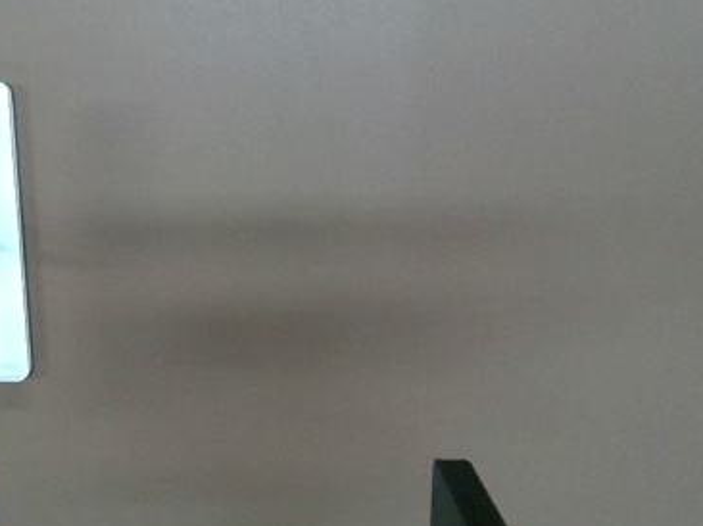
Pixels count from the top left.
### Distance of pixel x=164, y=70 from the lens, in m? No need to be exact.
Roughly 0.54 m

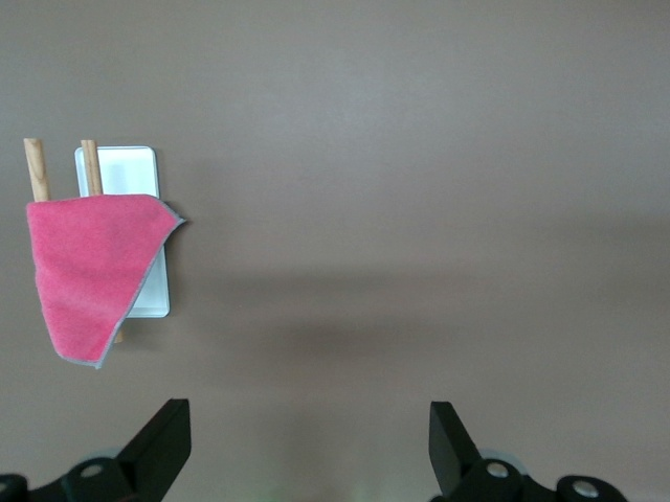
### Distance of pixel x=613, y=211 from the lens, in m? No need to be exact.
Roughly 0.55 m

